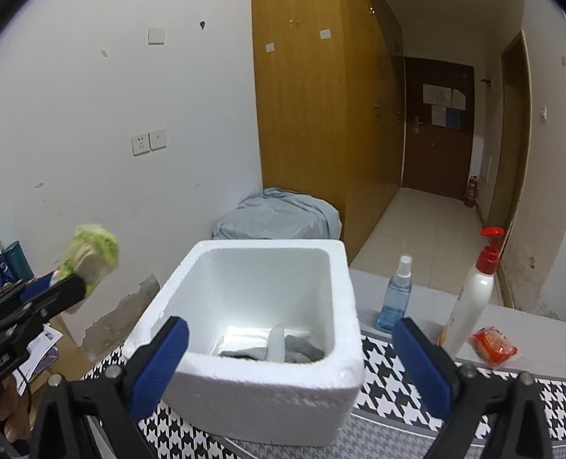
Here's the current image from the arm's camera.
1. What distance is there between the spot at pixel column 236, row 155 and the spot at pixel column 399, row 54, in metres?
Around 2.702 m, point to point.
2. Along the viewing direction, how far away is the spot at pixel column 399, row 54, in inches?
Roughly 90.8 in.
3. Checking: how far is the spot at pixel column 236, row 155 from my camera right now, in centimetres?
It's 140.6 cm away.
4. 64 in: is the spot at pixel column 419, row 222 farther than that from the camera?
Yes.
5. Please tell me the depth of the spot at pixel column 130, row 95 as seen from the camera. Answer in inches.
Roughly 30.6 in.
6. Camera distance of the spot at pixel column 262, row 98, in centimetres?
Maybe 138.4 cm.
